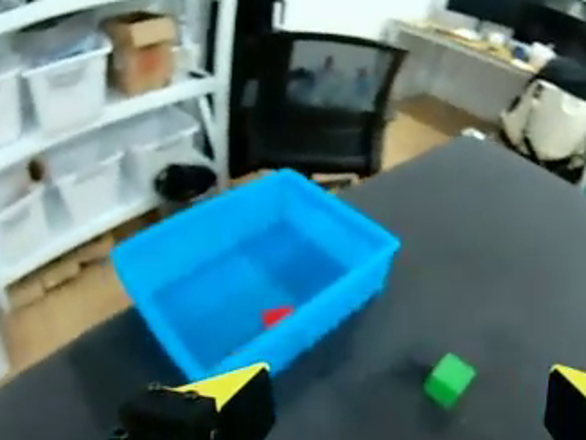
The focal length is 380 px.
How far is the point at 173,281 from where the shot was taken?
1.271ft

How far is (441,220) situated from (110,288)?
48.98 inches

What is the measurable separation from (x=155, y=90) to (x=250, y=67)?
42.3 centimetres

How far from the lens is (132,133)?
1.474m

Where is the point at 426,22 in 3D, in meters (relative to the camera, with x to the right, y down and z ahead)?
(0.985, -1.638, 2.663)

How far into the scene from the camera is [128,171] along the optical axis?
139.7 centimetres

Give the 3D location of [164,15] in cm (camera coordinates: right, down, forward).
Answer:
(-52.2, -72.3, 119.5)

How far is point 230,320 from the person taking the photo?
1.173ft

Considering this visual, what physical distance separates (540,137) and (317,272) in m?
1.791

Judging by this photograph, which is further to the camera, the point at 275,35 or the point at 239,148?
the point at 239,148

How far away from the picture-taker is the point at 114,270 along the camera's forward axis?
137.6 cm

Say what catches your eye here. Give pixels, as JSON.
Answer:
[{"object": "red cube", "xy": [275, 316]}]

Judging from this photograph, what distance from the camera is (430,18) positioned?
277.3 centimetres

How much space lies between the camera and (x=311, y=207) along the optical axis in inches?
16.75

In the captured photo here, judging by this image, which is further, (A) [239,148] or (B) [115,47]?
(A) [239,148]

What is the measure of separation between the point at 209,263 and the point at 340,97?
90.1 centimetres

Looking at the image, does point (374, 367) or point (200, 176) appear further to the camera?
point (200, 176)

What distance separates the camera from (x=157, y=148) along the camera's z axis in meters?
1.399
